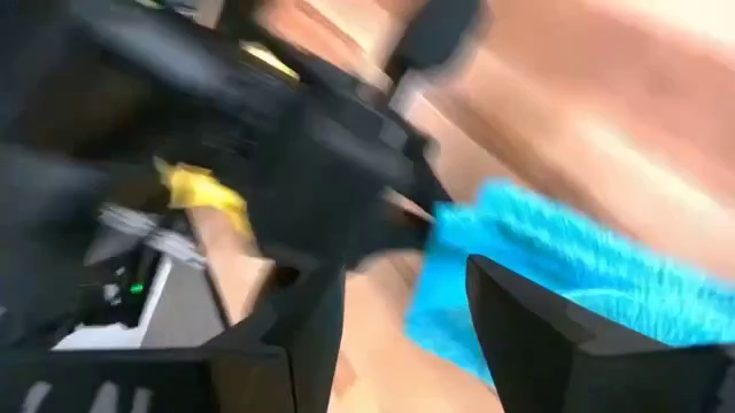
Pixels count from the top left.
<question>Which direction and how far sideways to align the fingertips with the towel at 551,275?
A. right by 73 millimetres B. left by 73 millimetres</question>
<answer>A</answer>
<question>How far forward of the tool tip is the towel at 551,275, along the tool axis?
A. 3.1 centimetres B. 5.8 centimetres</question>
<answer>B</answer>
